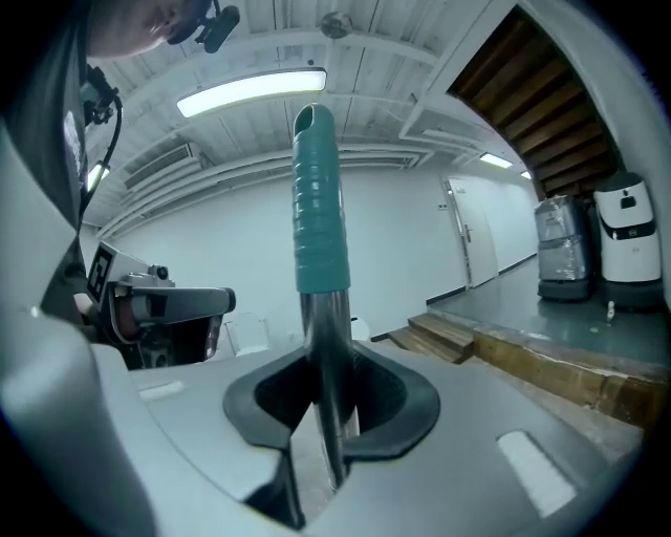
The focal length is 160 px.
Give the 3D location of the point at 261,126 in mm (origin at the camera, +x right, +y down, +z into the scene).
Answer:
(-847, -1533, 1382)

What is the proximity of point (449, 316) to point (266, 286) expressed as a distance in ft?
7.61

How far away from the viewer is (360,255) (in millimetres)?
2057

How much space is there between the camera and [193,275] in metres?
1.78

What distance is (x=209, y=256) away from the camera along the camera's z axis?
1.83 meters

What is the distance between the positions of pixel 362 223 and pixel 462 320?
1719 millimetres

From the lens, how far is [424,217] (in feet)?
7.28

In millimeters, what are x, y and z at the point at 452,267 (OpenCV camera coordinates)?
(1888, 123, 2216)

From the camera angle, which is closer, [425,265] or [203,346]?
[203,346]

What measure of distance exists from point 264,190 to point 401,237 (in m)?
2.03

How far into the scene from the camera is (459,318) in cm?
148.2

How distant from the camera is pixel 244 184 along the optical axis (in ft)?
5.92

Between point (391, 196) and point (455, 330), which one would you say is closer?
point (455, 330)

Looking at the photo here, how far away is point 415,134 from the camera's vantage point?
1566 millimetres

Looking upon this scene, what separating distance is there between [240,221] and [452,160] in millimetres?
3721

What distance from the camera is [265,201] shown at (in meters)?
1.97

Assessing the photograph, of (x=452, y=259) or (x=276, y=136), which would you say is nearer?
(x=276, y=136)
